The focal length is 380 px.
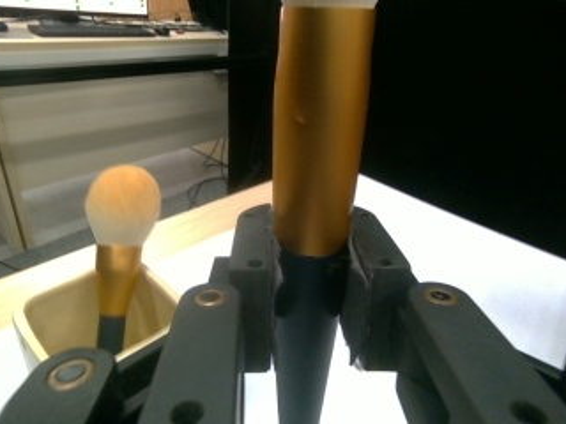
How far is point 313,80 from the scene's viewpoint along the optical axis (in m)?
0.072

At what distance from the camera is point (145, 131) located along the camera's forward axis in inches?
62.27

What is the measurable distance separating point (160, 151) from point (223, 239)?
132.4 centimetres

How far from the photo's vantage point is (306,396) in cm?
10.0

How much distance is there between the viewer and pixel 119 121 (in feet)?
4.819

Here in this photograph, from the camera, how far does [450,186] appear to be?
1.089 m

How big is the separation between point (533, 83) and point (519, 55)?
0.071 meters

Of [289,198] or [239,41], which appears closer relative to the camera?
[289,198]

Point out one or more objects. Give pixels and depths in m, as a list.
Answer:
- makeup brush (322, 133): 0.075 m

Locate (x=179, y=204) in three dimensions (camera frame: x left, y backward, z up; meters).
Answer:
(0.516, -1.884, 0.039)

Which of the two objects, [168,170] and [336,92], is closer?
[336,92]

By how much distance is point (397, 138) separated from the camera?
1178 mm

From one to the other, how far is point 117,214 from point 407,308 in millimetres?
204

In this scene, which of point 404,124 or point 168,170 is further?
point 168,170

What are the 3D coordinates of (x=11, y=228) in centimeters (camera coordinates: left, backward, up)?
(96.5, -130.7, -6.0)

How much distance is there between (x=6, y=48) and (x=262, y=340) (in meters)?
1.349

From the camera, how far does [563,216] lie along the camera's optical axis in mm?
900

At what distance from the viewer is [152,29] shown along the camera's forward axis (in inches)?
62.57
